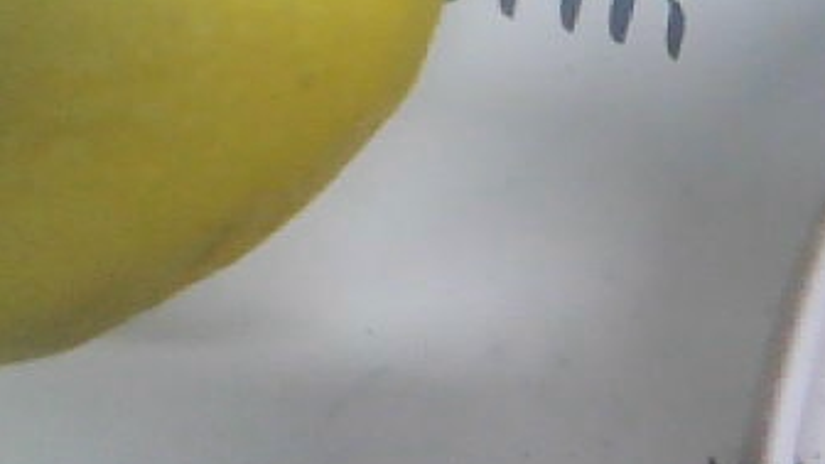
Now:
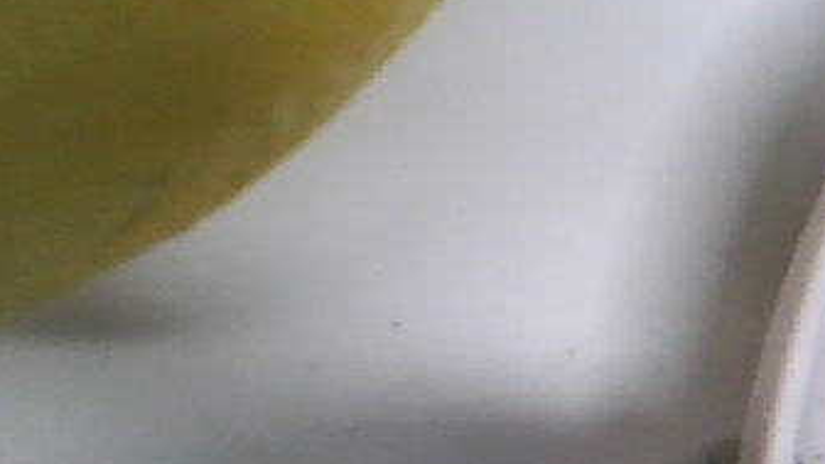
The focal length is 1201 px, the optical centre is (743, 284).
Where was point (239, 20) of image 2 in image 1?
[266, 136]
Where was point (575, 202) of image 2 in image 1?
[497, 243]
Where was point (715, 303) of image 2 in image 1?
[605, 314]
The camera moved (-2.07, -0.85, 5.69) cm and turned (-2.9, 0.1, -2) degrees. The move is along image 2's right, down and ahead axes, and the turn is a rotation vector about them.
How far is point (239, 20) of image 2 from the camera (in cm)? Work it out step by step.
Same point in image 1: (266, 136)
Lens distortion: small
Corrected for the turn = (266, 136) rotated by (2.9, -0.1, 2) degrees = (266, 57)
Parallax in y = 57 − 20 = 37 px
Pixels from centre = 57 − 284 = -227 px
Depth = (focal length × move down − pixels from centre × move ahead) ÷ parallax = (1201 × (-0.85) − (-227) × 5.69) ÷ 37 = (-1020.85 − (-1291.63)) ÷ 37 = 270.78 ÷ 37 = 7.3 cm
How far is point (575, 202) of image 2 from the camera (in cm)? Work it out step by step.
Same point in image 1: (497, 243)
Lens distortion: small
Corrected for the turn = (497, 243) rotated by (2.9, -0.1, 2) degrees = (497, 173)
Parallax in x = 497 − 575 = -78 px
Pixels from centre = 497 − 743 = -246 px
Depth = (focal length × move right − pixels from centre × move ahead) ÷ parallax = (1201 × (-2.07) − (-246) × 5.69) ÷ (-78) = (-2486.07 − (-1399.74)) ÷ (-78) = -1086.33 ÷ (-78) = 13.9 cm
